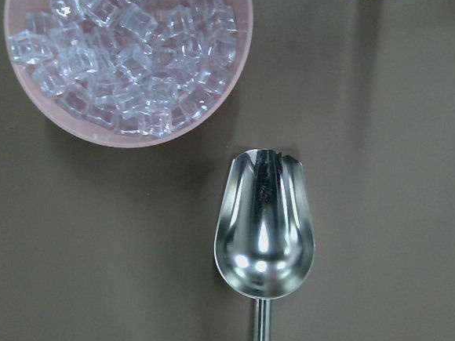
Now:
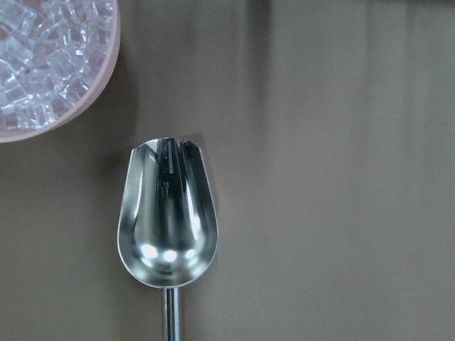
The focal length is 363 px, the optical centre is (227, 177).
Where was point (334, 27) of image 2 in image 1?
[441, 50]
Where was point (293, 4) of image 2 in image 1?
[401, 24]
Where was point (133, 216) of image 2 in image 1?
[229, 225]
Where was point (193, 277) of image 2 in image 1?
[287, 291]
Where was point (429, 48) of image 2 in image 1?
out of view
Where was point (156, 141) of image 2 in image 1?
[255, 152]
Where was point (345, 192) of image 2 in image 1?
[438, 216]
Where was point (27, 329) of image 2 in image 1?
[110, 324]
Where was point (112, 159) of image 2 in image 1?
[208, 166]
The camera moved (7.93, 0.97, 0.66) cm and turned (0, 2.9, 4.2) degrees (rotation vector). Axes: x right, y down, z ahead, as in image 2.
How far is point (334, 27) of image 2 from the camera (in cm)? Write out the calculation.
In image 1: (441, 50)
Lens distortion: small
With the camera's turn undone = (441, 50) rotated by (0, -2.9, -4.2) degrees = (407, 39)
Parallax in x = 407 - 334 = 73 px
Pixels from centre = 407 - 227 = 180 px
Depth = (focal length * move right - pixels from centre * move ahead) / parallax = (363 * 7.93 - 180 * 0.66) / 73 = (2878.59 - 118.8) / 73 = 2759.79 / 73 = 37.8 cm
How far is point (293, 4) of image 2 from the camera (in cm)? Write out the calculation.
In image 1: (401, 24)
Lens distortion: small
With the camera's turn undone = (401, 24) rotated by (0, -2.9, -4.2) degrees = (368, 16)
Parallax in x = 368 - 293 = 75 px
Pixels from centre = 368 - 227 = 141 px
Depth = (focal length * move right - pixels from centre * move ahead) / parallax = (363 * 7.93 - 141 * 0.66) / 75 = (2878.59 - 93.06) / 75 = 2785.53 / 75 = 37.1 cm
